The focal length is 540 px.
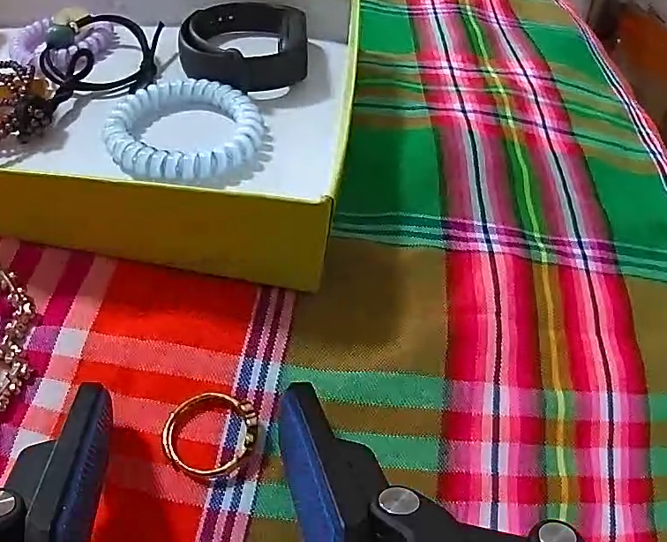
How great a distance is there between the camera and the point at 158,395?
12.6 cm

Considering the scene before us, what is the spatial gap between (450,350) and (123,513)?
0.09m

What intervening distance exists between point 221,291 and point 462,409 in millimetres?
72

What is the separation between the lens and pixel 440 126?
0.20 metres

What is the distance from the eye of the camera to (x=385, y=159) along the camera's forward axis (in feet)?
0.61

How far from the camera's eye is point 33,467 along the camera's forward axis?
0.08 m

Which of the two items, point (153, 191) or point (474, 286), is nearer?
point (153, 191)

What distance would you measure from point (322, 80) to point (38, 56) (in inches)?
4.83

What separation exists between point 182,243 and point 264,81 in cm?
8.6

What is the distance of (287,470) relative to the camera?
0.11 metres

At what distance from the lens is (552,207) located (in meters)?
0.18

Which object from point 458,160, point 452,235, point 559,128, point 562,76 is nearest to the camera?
point 452,235

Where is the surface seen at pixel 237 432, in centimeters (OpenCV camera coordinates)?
(-2.2, 3.8, 12.4)

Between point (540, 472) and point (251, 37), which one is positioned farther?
point (251, 37)

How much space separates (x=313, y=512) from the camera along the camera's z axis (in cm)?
8.7

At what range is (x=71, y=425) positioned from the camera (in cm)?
9.3

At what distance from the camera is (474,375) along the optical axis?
140mm

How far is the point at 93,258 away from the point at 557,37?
0.27m

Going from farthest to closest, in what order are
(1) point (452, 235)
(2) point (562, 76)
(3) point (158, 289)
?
(2) point (562, 76) → (1) point (452, 235) → (3) point (158, 289)

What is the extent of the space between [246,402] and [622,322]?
0.391 ft

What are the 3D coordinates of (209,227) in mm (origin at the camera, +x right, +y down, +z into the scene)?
(-30, -11, 131)

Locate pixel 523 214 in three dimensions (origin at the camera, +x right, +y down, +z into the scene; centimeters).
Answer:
(6.7, -1.9, 18.0)

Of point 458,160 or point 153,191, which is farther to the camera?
point 458,160
